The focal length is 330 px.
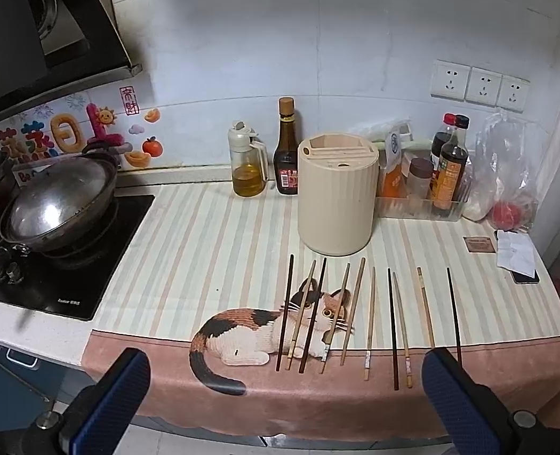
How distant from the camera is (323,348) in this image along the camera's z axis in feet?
1.786

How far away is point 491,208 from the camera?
73.2 centimetres

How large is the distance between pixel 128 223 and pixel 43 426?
84.6 cm

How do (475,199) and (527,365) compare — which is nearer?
(527,365)

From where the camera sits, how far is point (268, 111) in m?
0.805

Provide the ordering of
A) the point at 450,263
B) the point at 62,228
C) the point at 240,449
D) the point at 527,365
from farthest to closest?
1. the point at 240,449
2. the point at 450,263
3. the point at 62,228
4. the point at 527,365

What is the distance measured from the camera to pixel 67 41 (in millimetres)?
566

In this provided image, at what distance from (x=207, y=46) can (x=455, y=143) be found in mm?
635

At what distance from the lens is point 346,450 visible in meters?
1.070

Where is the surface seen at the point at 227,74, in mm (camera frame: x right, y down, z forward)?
(-130, -379, 741)

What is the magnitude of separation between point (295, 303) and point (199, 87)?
22.79 inches

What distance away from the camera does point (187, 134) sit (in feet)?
2.828

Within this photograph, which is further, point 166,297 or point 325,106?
point 325,106

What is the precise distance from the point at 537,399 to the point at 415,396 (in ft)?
1.177

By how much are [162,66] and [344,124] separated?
493 mm

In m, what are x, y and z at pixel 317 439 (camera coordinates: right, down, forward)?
(0.079, 0.454, 0.594)

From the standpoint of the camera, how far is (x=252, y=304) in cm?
62.6

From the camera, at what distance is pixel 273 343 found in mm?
560

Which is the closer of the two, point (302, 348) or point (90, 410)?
point (90, 410)

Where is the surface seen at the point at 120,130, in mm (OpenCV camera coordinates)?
(-470, -294, 857)

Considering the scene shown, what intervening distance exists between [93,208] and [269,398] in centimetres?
54.9

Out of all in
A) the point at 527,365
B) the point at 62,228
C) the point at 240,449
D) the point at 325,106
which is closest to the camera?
the point at 527,365

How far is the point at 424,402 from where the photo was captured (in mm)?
473
